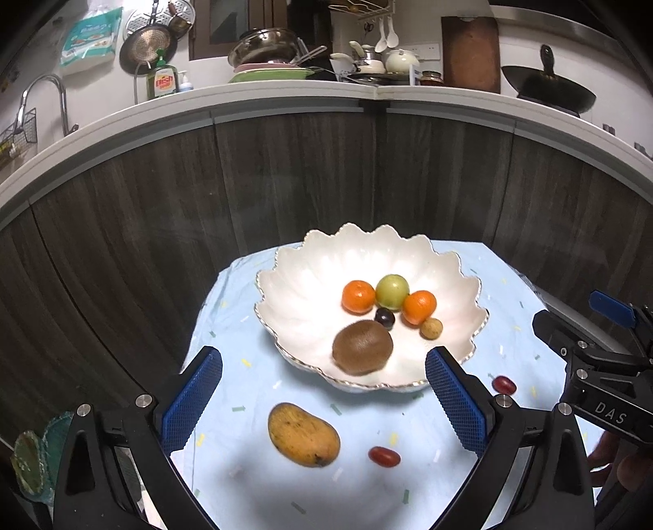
**Question:** In terms of width, is the bigger mandarin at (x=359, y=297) smaller than 90 mm?
**Answer:** yes

**Question:** In the wrist camera's frame, what's the left/right, up/down and forward/back translation from the green fruit at (x=393, y=289) to the white scalloped bowl at (x=300, y=308)? Answer in millimeters. Use signs: + is right and up and forward.
**Answer:** [-121, -26, +22]

**Question:** Toward the white scalloped bowl at (x=300, y=308), how far does the bigger mandarin at (x=359, y=297) need to go in each camera direction: left/right, up/down, forward/back? Answer in millimeters. Use signs: + is right and up and forward.
**Answer:** [-76, -17, +19]

